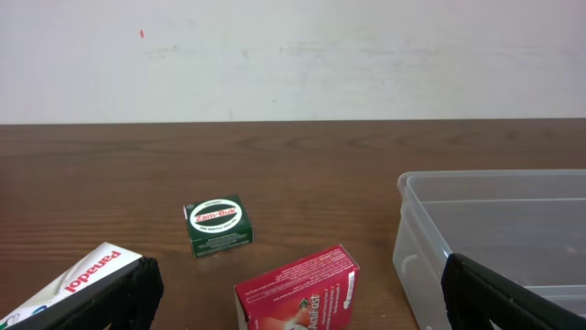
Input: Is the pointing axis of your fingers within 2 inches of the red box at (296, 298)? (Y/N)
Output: N.
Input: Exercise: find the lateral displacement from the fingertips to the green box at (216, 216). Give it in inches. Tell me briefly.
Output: 3.4 inches left, approximately.
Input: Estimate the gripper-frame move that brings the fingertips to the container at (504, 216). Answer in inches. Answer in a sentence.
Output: Shift 8.4 inches right, 4.2 inches down and 7.0 inches forward.
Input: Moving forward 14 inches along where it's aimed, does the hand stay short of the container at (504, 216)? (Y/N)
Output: N.
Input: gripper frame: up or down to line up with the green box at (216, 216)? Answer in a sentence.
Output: You'd move down.
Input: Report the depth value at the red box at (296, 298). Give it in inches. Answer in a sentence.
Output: It's 7.7 inches away.
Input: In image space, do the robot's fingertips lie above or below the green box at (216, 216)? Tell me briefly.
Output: In the picture, the robot's fingertips are below the green box at (216, 216).
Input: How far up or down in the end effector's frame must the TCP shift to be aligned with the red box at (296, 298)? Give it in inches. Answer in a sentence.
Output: The up/down offset of the red box at (296, 298) from the tool axis, in the gripper frame, is 3.6 inches down.
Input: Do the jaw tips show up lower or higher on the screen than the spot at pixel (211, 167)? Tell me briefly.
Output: The jaw tips are lower in the photo.
